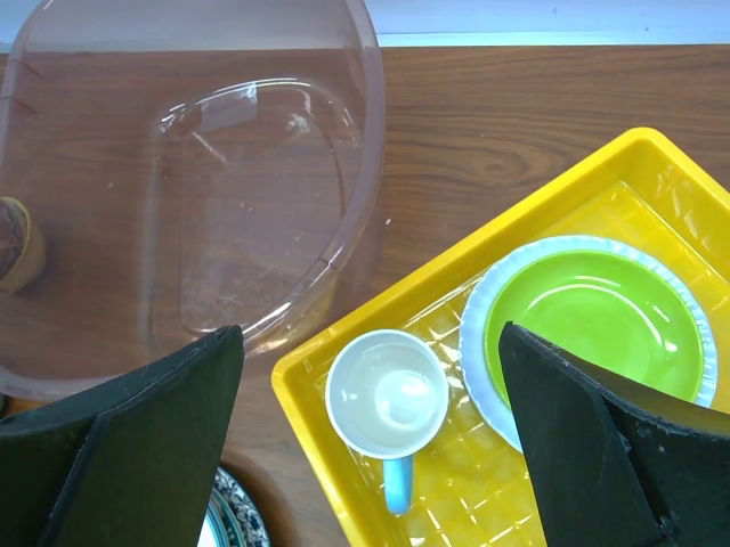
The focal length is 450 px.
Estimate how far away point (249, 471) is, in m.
0.403
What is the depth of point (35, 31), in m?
0.421
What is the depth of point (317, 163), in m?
0.491
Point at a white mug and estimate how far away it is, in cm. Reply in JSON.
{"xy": [386, 396], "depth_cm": 37.6}
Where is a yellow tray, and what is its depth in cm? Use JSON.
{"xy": [637, 193], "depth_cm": 40.0}
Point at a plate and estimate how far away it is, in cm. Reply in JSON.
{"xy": [605, 301], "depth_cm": 36.1}
